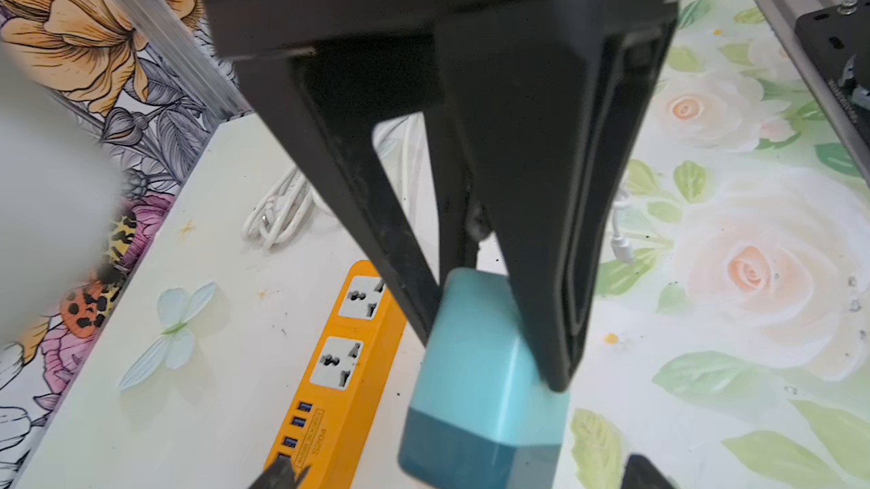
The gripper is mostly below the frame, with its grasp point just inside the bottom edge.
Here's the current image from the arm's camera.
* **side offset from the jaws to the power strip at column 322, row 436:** Left 93 millimetres.
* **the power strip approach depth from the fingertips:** 146 millimetres.
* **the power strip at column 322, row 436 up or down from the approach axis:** Down.
